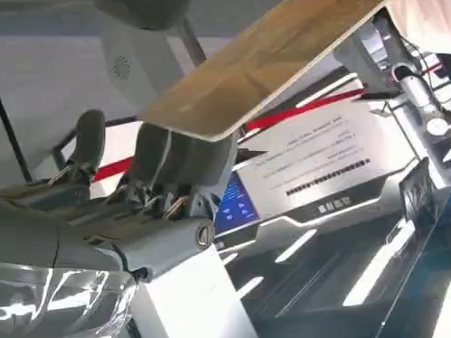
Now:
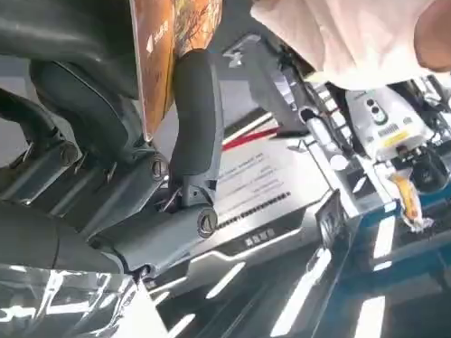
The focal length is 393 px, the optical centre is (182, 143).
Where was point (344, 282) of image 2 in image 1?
[429, 257]
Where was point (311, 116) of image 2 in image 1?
[407, 74]
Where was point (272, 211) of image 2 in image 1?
[349, 179]
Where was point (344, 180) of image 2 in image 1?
[432, 148]
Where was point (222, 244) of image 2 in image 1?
[294, 209]
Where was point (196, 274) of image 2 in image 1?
[265, 237]
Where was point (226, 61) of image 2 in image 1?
hidden
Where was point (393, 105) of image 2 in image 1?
out of view
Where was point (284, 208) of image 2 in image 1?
[362, 176]
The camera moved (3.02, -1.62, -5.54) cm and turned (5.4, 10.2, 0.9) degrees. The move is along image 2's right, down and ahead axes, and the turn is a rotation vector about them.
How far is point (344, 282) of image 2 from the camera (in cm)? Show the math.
In image 1: (429, 257)
Lens distortion: small
With the camera's turn undone = (429, 257) rotated by (-5.4, -10.2, -0.9) degrees = (348, 283)
Shift in x = 348 - 344 = 4 px, too small to triangulate
Depth by eye ~ 444.7 cm
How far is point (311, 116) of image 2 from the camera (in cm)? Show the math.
In image 1: (407, 74)
Lens distortion: small
With the camera's turn undone = (407, 74) rotated by (-5.4, -10.2, -0.9) degrees = (319, 113)
Shift in x = 319 - 311 = 8 px, too small to triangulate
Depth by eye ~ 201.4 cm
